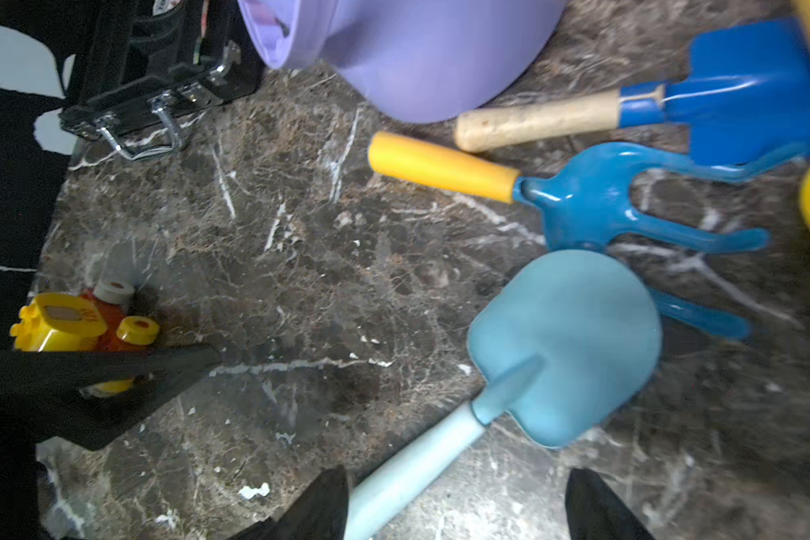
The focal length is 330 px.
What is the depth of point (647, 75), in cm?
18.0
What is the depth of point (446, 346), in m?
0.201
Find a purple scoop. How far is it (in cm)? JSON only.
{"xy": [429, 49], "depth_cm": 16.0}
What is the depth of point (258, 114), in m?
0.305
